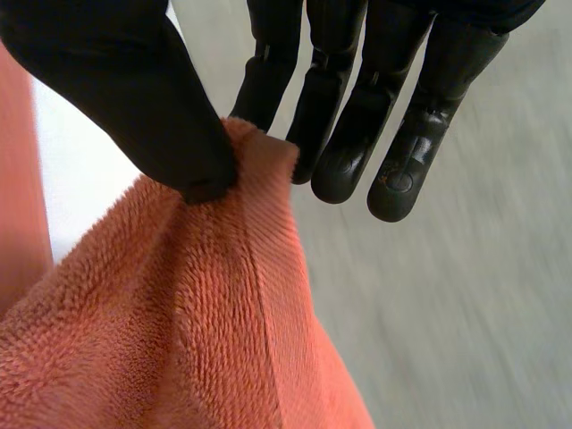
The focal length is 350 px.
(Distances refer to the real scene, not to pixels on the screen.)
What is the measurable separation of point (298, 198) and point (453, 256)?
0.27 metres

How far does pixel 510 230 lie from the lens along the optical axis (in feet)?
1.70

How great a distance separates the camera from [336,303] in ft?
1.96

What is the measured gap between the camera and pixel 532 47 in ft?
1.77

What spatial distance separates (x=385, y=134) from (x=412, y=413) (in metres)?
0.45

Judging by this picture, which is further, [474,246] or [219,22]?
[219,22]

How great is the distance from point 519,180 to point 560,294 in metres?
0.17

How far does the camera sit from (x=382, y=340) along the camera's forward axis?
1.845 feet

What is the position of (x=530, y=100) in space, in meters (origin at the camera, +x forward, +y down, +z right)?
(0.530, -0.169, 0.376)

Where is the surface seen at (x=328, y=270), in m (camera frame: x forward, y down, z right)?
(0.608, 0.101, 0.078)

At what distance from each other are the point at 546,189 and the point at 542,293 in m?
0.15

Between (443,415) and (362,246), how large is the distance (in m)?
0.28

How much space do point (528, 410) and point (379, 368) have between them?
20.3 cm

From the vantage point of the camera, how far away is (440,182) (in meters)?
0.56

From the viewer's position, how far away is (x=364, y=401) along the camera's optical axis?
22.05 inches

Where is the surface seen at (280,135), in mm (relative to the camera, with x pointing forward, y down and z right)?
(673, -145, -5)

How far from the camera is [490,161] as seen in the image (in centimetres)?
54.0

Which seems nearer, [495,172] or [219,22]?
[495,172]

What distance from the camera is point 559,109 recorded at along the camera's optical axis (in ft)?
1.69

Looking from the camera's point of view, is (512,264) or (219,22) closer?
(512,264)

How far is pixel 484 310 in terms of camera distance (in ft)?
1.70
